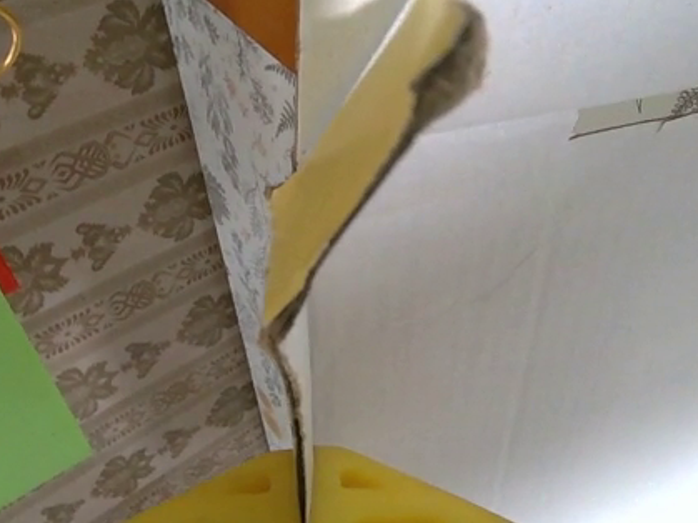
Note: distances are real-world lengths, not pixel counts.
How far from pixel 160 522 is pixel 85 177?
0.443 m

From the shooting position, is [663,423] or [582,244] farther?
[663,423]

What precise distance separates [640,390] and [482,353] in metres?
0.055

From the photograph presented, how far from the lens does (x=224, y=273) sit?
1.998 feet

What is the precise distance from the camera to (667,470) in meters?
0.194

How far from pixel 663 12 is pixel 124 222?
17.49 inches

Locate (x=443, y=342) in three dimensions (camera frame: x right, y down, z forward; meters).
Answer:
(0.021, 0.018, 0.148)

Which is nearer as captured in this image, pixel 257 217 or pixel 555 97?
pixel 555 97

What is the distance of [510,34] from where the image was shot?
132 millimetres

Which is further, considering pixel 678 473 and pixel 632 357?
pixel 678 473

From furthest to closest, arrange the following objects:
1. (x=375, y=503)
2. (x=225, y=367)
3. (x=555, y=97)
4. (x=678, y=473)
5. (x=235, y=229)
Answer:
1. (x=225, y=367)
2. (x=235, y=229)
3. (x=678, y=473)
4. (x=555, y=97)
5. (x=375, y=503)

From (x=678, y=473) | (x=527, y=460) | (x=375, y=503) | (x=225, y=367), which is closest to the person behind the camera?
(x=375, y=503)

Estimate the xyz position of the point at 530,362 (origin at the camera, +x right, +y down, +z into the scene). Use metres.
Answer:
(0.044, 0.024, 0.162)

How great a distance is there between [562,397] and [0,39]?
38.4 cm

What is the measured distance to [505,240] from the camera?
0.146 m

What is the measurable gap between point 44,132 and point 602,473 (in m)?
0.398

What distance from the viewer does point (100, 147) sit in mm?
463

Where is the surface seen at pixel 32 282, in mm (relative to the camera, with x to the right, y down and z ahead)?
(-244, 16, 483)

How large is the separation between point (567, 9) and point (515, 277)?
0.190ft

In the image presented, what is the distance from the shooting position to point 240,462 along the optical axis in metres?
0.792

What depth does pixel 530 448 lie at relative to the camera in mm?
173

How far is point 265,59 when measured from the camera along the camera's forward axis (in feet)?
1.142

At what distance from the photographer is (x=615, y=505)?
0.192 meters
